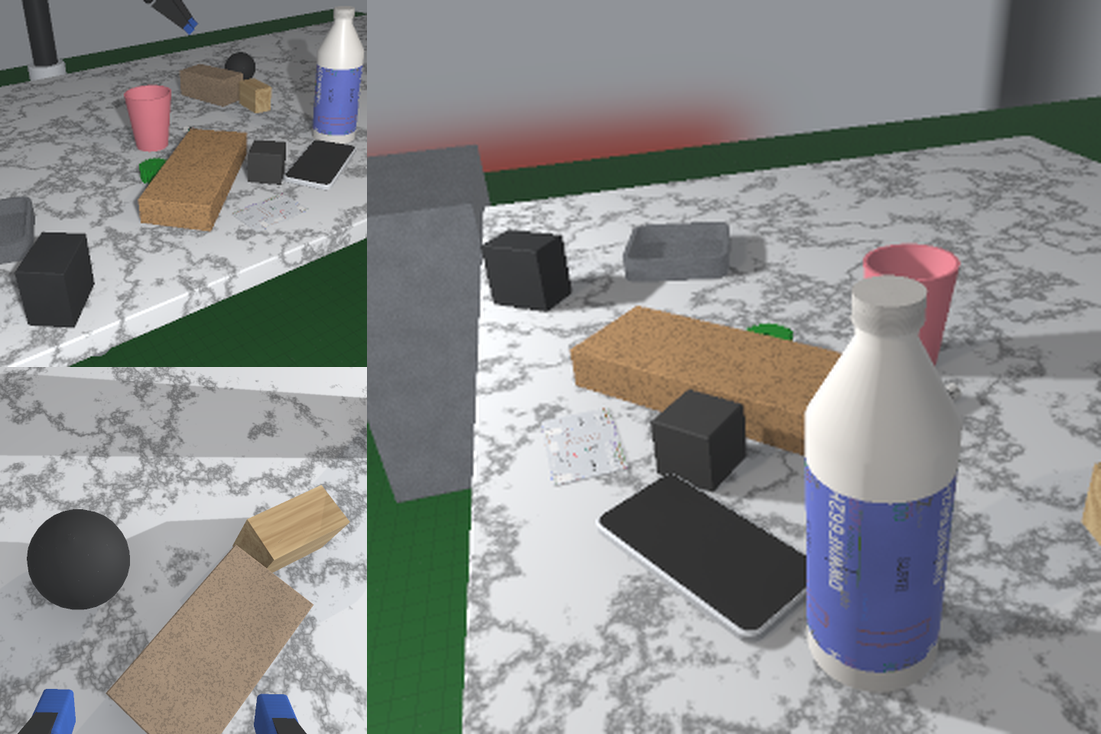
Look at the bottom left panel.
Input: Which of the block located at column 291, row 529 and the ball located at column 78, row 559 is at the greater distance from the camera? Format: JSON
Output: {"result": "block"}
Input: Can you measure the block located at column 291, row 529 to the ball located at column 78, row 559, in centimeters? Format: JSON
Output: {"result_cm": 14.2}
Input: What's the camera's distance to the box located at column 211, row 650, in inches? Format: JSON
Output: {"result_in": 8.4}
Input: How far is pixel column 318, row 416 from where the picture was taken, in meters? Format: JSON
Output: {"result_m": 0.359}
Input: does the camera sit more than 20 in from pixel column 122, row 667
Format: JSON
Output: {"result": false}
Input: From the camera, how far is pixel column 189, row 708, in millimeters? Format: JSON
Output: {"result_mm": 199}
